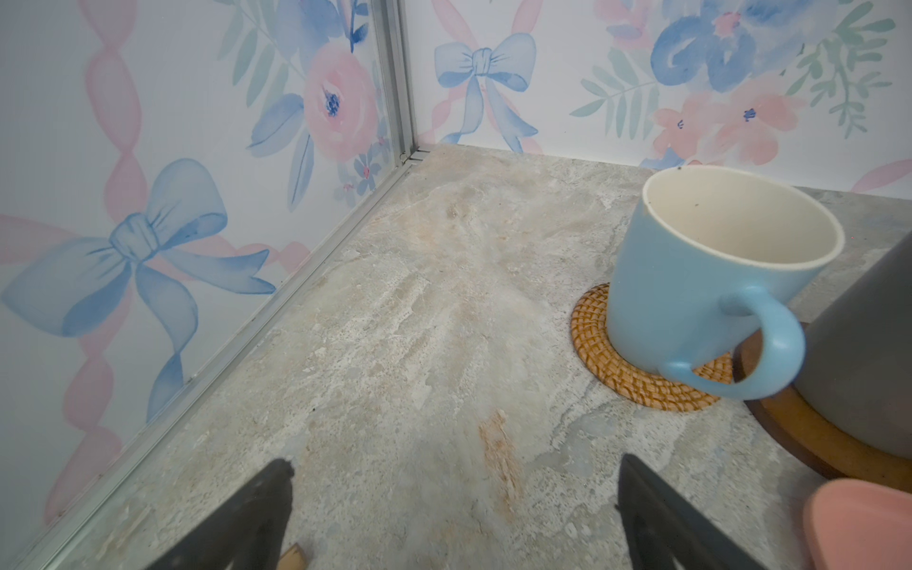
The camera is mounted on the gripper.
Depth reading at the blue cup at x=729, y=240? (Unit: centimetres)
Roughly 19.5 centimetres.
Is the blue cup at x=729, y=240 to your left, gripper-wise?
Nope.
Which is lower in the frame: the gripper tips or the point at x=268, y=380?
The gripper tips.
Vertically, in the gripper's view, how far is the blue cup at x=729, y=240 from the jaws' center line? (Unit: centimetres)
Up 2.7 centimetres.
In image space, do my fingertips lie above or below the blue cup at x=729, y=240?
Below.
